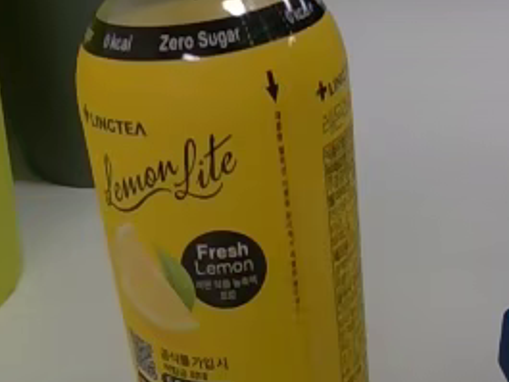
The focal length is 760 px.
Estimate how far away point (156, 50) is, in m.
0.150
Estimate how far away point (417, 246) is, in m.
0.373
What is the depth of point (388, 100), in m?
0.550
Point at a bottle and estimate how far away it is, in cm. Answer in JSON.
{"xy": [216, 116], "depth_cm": 15.0}
